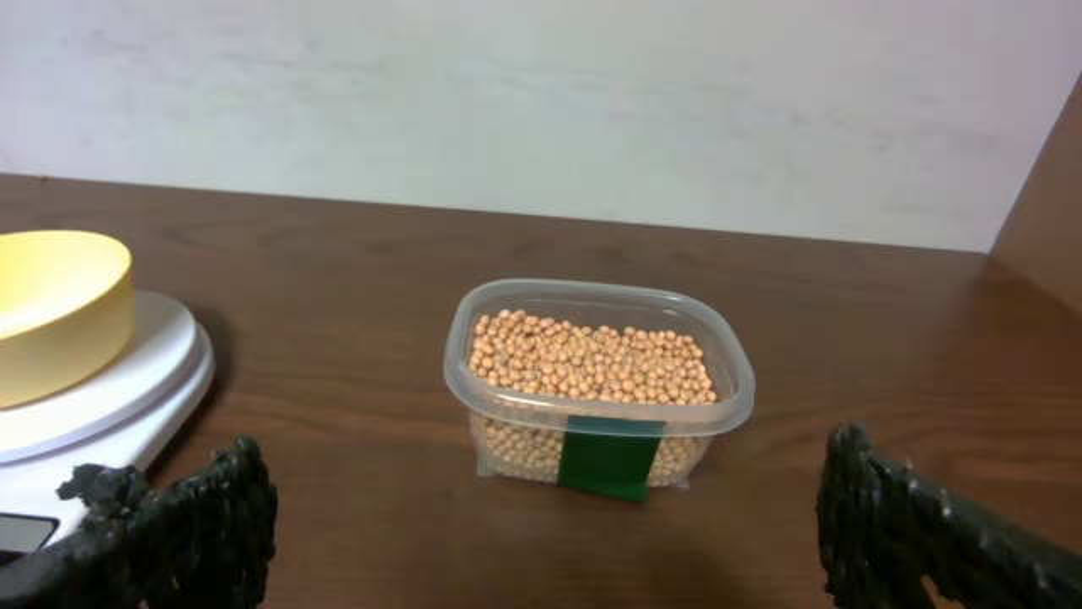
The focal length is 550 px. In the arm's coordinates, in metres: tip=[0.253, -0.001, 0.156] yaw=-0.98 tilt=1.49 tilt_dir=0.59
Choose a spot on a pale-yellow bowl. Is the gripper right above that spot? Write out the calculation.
Pale-yellow bowl: pixel (65, 268)
Going straight down, the gripper lands: below the image
Gap right in the image ≈ -0.271 m
Gap up in the image ≈ 0.218 m
Image right, in the arm's axes = (cos(yaw), sin(yaw)) = (cos(-0.98), sin(-0.98)) = (0.557, -0.830)
Image up, in the arm's axes = (-sin(yaw), cos(yaw)) = (0.830, 0.557)
Move = gap right × image right + gap up × image up = -0.271 × (0.557, -0.830) + 0.218 × (0.830, 0.557) = (0.030, 0.346) m
Goal = tip + move = (0.253, -0.001) + (0.030, 0.346) = (0.283, 0.345) m
Length of the move = √(0.030² + 0.346²) = 0.347 m
Lined up (within 0.02 m)? 0.347 ≥ 0.02, so no
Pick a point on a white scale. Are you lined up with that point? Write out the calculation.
White scale: pixel (107, 423)
Going straight down, the gripper lands: below the image
Gap right in the image ≈ -0.203 m
Gap up in the image ≈ 0.135 m
Image right, in the arm's axes = (cos(yaw), sin(yaw)) = (cos(-0.98), sin(-0.98)) = (0.557, -0.830)
Image up, in the arm's axes = (-sin(yaw), cos(yaw)) = (0.830, 0.557)
Move = gap right × image right + gap up × image up = -0.203 × (0.557, -0.830) + 0.135 × (0.830, 0.557) = (-0.001, 0.244) m
Goal = tip + move = (0.253, -0.001) + (-0.001, 0.244) = (0.252, 0.243) m
Length of the move = √((-0.001)² + 0.244²) = 0.244 m
Lined up (within 0.02 m)? 0.244 ≥ 0.02, so no
